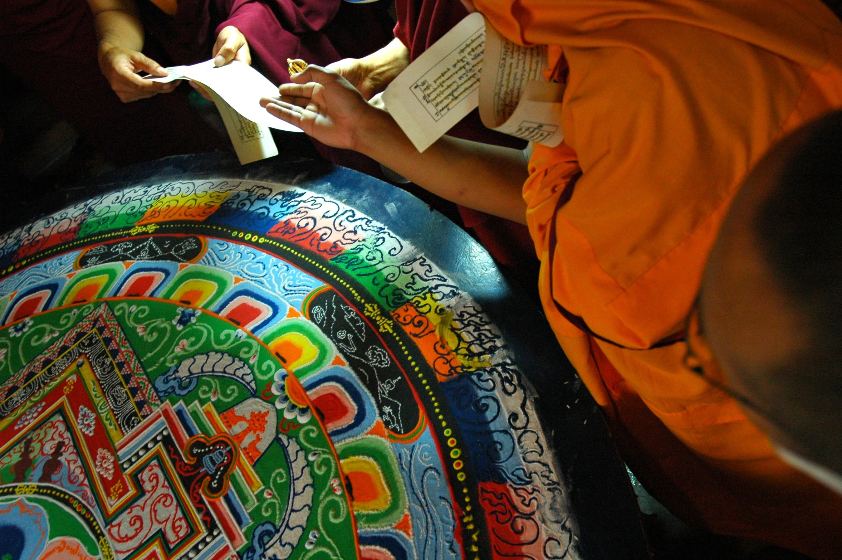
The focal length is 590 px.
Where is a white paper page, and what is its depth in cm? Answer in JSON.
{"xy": [233, 89], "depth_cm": 83.4}
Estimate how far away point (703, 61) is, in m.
0.417
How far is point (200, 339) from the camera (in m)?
0.733
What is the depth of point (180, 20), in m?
1.079
